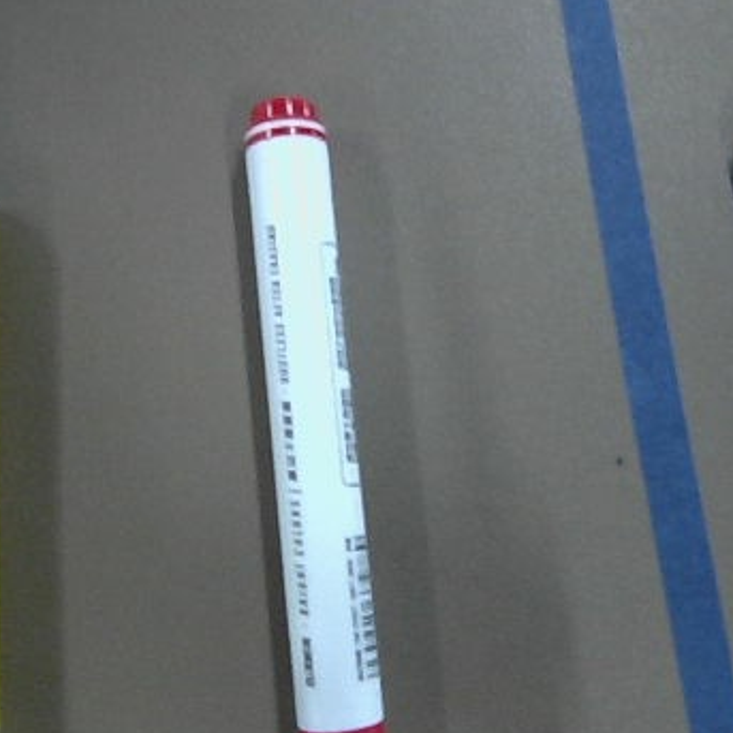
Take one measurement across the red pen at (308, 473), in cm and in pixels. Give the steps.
Physical size: about 1.5 cm
Edge pixels: (275, 476), (361, 469)
Size in pixels = sqrt((361 - 275)^2 + (476 - 469)^2) = 86 px
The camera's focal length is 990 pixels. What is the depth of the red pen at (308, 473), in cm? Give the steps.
Depth = focal length * physical size / size in pixels = 990 * 1.5 / 86 = 17.3 cm
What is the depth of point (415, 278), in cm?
19.4
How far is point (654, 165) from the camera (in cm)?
19.8
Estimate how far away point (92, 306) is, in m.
0.192
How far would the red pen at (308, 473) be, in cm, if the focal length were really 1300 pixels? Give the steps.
Depth = focal length * physical size / size in pixels = 1300 * 1.5 / 86 = 22.7 cm
